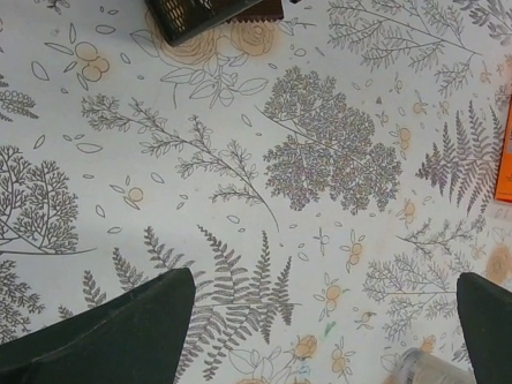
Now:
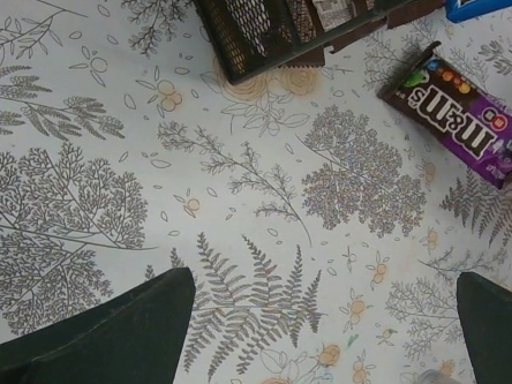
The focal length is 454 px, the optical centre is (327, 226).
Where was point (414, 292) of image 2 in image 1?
[392, 270]
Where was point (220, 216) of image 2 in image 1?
[170, 205]
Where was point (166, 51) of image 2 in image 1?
[82, 4]
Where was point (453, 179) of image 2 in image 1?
[429, 144]
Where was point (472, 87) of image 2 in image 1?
moved
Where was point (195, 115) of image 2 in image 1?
[128, 86]
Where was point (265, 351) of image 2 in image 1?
[234, 351]
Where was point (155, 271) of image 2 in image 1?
[96, 276]
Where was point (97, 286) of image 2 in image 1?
[23, 302]
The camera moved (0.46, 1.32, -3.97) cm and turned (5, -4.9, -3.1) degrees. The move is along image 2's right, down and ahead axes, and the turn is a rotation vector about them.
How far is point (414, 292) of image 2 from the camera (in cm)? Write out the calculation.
Match in image 1: (392, 270)
Lens distortion: small
Without the rotation = (392, 270) rotated by (-5, 4.9, 3.1) degrees = (430, 316)
Shift in y = 316 - 292 = 24 px
Pixels from centre = 316 - 226 = 90 px
Depth = (focal length * move down - pixels from centre * move ahead) / shift = (454 * 1.32 - 90 * (-3.97)) / 24 = (599.28 - (-357.3)) / 24 = 956.58 / 24 = 39.9 cm
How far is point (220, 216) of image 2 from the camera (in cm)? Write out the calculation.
Match in image 1: (170, 205)
Lens distortion: small
Without the rotation = (170, 205) rotated by (-5, 4.9, 3.1) degrees = (213, 237)
Shift in y = 237 - 216 = 21 px
Pixels from centre = 237 - 226 = 11 px
Depth = (focal length * move down - pixels from centre * move ahead) / shift = (454 * 1.32 - 11 * (-3.97)) / 21 = (599.28 - (-43.67)) / 21 = 642.95 / 21 = 30.6 cm
